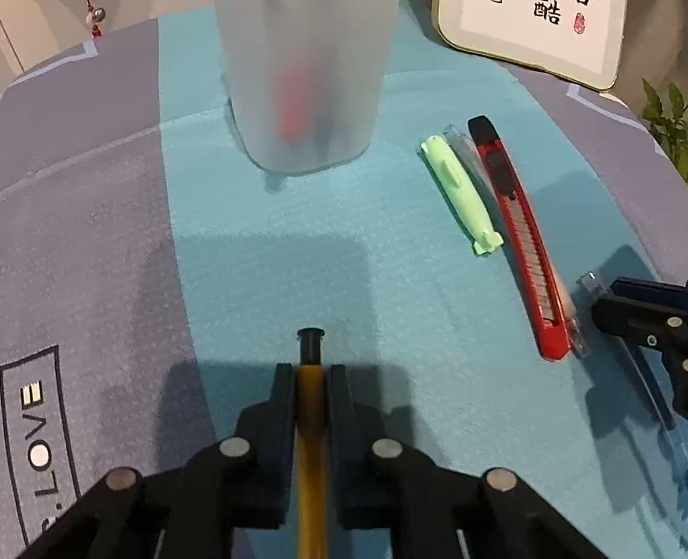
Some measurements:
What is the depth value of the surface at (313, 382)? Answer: 0.12 m
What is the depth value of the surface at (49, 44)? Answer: 0.34 m
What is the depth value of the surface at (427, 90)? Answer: 0.21 m
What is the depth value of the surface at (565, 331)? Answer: 0.14 m
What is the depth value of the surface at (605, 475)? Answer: 0.12 m
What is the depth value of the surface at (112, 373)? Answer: 0.12 m
